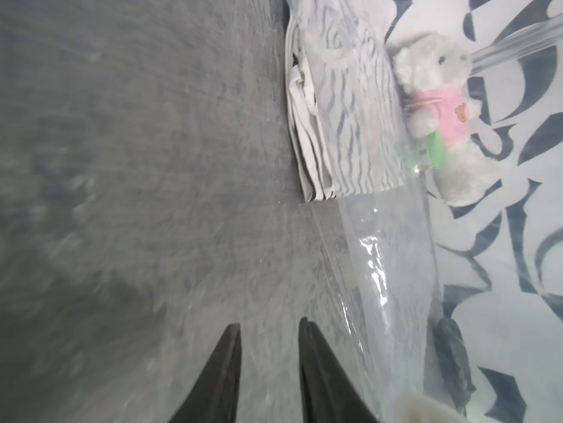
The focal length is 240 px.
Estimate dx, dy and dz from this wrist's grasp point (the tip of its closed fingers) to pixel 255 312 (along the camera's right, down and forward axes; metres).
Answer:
(-0.011, 0.014, 0.063)

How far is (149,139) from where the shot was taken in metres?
0.114

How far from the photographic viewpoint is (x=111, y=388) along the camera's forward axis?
0.310ft

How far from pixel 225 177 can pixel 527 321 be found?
0.700 meters

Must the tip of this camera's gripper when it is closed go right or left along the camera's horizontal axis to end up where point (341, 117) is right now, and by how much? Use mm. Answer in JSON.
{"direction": "right", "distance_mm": 72}

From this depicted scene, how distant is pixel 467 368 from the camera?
493mm

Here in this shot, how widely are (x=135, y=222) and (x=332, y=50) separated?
26.9cm

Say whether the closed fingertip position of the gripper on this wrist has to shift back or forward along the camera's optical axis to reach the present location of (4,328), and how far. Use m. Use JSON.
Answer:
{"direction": "back", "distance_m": 0.023}

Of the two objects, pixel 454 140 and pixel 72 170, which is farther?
pixel 454 140

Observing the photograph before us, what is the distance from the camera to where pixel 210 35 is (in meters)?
0.148

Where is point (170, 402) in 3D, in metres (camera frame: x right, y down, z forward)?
(-0.054, 0.087, 0.112)

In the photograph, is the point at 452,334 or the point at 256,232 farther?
the point at 452,334

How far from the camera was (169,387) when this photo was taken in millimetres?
112

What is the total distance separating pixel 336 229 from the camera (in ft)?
0.795

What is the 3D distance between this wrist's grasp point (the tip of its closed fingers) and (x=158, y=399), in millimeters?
62

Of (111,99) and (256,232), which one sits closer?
(111,99)

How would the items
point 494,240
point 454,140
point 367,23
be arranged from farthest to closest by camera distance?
point 494,240
point 454,140
point 367,23

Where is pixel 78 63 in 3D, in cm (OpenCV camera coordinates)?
(-8.7, -5.9, 9.3)

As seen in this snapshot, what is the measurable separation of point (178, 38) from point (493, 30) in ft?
2.231

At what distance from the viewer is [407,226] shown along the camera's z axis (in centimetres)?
43.1

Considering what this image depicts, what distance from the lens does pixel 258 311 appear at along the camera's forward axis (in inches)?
6.33

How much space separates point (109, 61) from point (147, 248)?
8.4 cm

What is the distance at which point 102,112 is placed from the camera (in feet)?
0.326

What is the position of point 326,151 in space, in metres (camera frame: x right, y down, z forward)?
(0.041, -0.054, 0.227)

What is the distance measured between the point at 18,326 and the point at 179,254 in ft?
0.202

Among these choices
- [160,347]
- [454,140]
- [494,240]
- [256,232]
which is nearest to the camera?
[160,347]
